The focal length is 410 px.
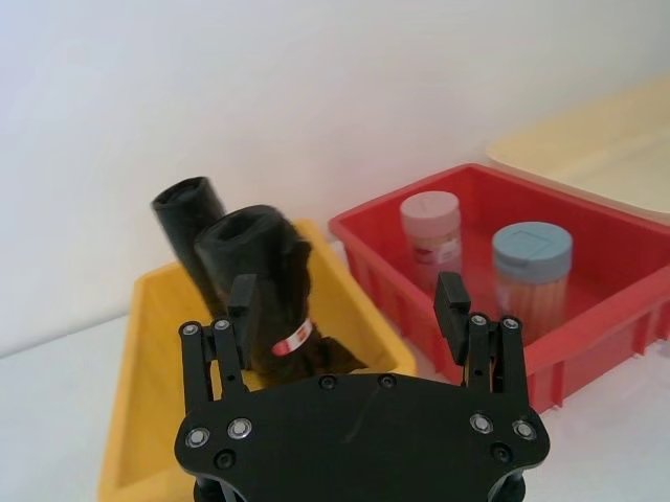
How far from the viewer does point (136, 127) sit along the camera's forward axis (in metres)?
0.403

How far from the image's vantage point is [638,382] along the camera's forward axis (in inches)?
10.68

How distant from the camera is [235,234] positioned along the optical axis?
212 mm

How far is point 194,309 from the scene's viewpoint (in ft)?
1.441

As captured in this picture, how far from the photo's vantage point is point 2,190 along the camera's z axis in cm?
39.2

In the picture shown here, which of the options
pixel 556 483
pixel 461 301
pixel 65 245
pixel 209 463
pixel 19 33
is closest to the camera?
pixel 209 463

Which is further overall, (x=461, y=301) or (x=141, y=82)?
(x=141, y=82)

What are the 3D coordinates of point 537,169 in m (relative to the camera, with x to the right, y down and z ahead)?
(0.260, -0.097, 0.530)

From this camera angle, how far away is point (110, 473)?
8.55 inches

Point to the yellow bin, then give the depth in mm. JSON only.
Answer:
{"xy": [137, 397], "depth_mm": 278}

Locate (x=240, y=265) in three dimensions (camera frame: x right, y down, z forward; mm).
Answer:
(-46, 10, 198)

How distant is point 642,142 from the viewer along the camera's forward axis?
0.558m

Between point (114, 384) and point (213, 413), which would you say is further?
point (114, 384)

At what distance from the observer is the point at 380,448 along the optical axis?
0.314 feet

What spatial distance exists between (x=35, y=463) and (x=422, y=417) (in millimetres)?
375

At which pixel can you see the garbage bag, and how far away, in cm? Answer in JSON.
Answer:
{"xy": [266, 261], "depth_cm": 20.3}

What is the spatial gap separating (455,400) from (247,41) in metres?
0.389

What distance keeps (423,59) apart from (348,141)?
12.2 cm

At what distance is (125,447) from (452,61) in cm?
47.1
